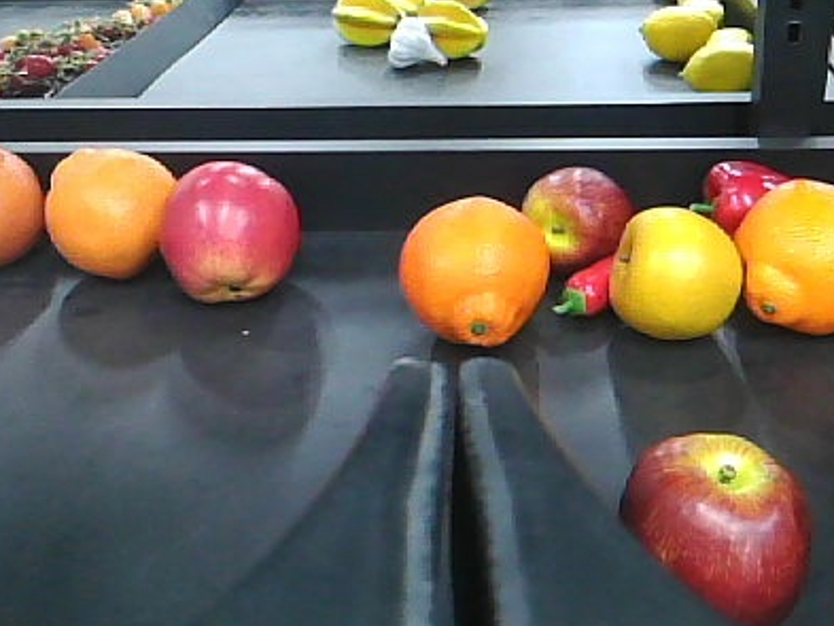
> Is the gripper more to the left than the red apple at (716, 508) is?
yes
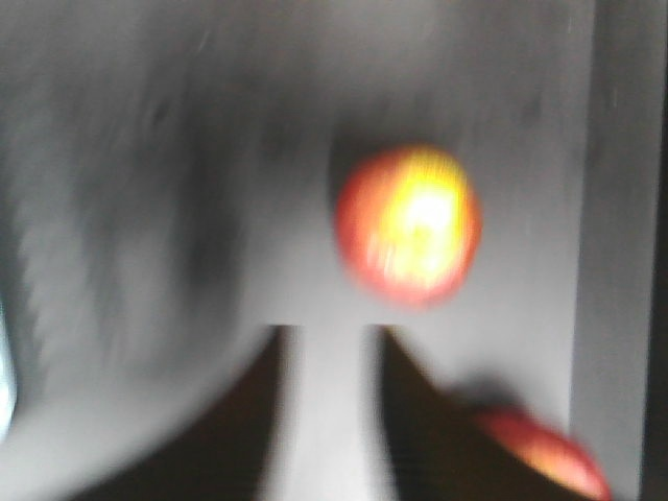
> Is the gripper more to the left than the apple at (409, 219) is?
yes
